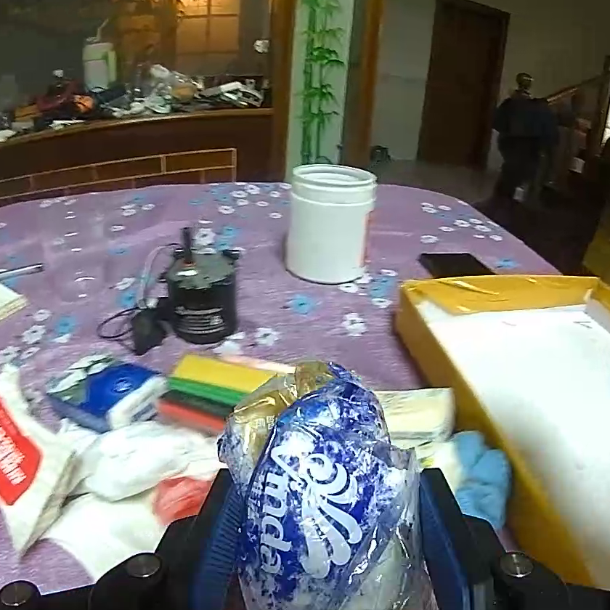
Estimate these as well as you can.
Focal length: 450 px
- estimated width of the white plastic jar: 0.078 m
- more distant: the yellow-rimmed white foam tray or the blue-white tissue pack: the yellow-rimmed white foam tray
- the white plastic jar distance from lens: 0.407 m
